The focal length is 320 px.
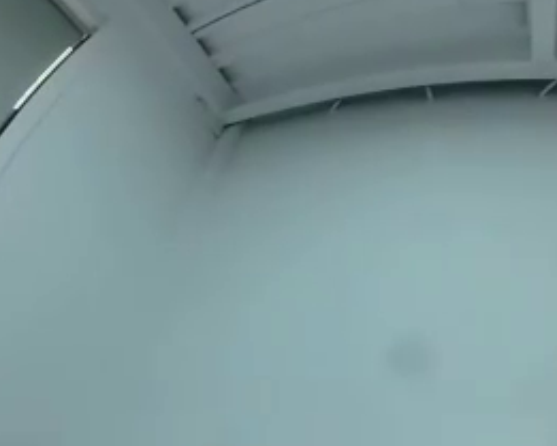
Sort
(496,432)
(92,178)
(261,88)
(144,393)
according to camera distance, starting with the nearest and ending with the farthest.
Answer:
(496,432)
(144,393)
(92,178)
(261,88)

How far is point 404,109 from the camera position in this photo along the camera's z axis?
5.480ft

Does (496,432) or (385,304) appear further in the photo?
(385,304)

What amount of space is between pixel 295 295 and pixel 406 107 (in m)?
1.183

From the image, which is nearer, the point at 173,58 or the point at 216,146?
the point at 173,58

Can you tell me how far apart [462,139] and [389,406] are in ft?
3.961

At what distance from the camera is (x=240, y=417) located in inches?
41.74

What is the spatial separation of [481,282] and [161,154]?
67.76 inches

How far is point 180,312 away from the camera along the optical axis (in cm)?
155.9

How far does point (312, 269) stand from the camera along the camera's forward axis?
130.7 cm

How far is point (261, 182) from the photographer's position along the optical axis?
6.078 ft

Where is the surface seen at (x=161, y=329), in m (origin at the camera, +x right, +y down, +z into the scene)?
(-0.608, 0.512, 1.561)

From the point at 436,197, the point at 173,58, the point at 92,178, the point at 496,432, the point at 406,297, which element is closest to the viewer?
the point at 496,432

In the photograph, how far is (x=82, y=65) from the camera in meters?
1.508

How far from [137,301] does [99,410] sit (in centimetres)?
59.0

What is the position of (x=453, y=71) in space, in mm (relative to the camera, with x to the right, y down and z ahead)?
(798, -776, 1416)

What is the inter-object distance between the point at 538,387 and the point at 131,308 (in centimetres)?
180.2

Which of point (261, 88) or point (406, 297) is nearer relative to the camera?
point (406, 297)

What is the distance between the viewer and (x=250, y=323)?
4.252 feet

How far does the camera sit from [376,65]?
5.747ft

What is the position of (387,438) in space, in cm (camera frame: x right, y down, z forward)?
(31.0, 63.2, 77.0)

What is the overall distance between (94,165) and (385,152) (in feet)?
4.532

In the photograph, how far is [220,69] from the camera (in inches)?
84.00
